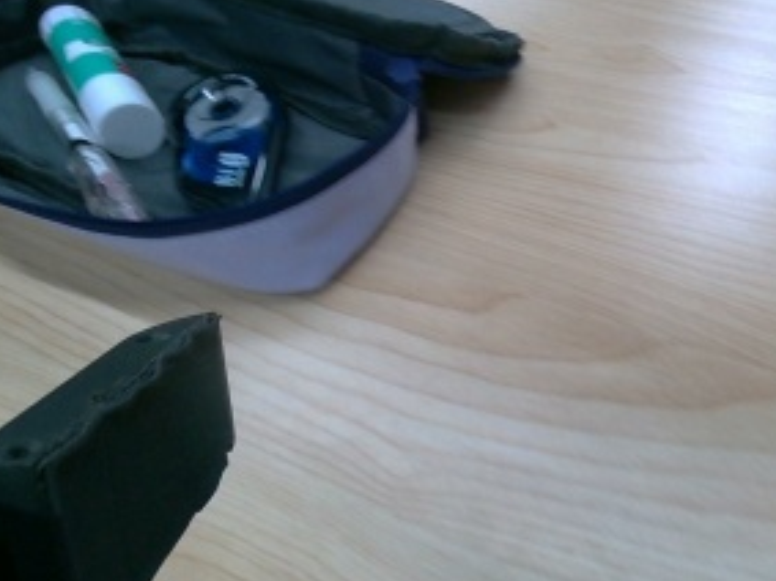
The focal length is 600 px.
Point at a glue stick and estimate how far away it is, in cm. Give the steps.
Pixel: (122, 113)
Opposite edges: (78, 95), (121, 67)
Size in the image = √((121 − 78)² + (95 − 67)²) = 51 px
Actual size ≈ 2.1 cm
Depth = focal length × actual size / size in the image = 600 × 2.1 / 51 = 24.7 cm
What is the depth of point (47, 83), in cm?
26.3
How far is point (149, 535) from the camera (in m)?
0.07
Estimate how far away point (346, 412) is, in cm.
18.8
